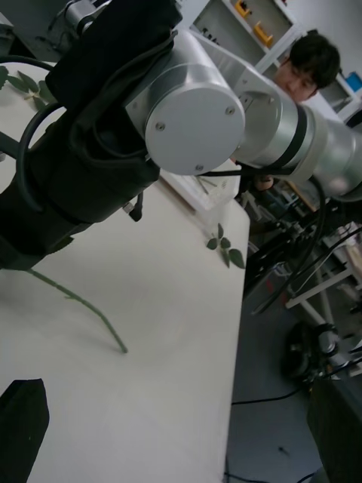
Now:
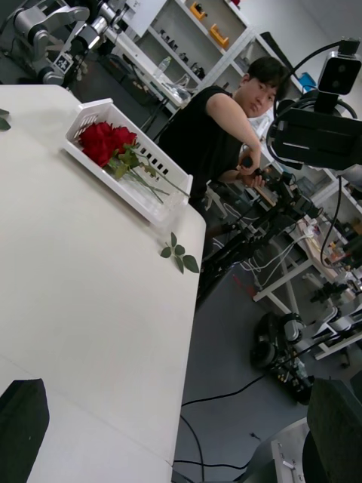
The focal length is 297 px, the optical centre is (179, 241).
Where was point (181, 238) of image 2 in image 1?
[227, 231]
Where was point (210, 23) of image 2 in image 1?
[255, 21]
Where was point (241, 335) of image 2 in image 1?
[272, 342]
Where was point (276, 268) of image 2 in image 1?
[311, 275]
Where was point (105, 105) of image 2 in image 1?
hidden
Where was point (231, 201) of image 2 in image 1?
[265, 204]
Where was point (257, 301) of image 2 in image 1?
[289, 308]
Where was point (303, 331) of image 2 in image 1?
[340, 344]
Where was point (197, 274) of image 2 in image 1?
[242, 270]
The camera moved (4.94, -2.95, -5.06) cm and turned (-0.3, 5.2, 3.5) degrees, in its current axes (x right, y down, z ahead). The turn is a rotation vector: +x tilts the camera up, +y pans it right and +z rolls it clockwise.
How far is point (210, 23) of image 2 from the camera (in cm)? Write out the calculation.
Same point in image 1: (255, 21)
Lens distortion: too large to triangulate
Depth by eye ≈ 491.9 cm
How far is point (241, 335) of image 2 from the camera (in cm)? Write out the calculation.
Same point in image 1: (272, 342)
Lens distortion: small
With the camera's turn undone = (272, 342) rotated by (0.3, -5.2, -3.5) degrees = (249, 333)
Disparity in x = 249 - 241 = 8 px, too small to triangulate
Depth by eye ≈ 237.9 cm
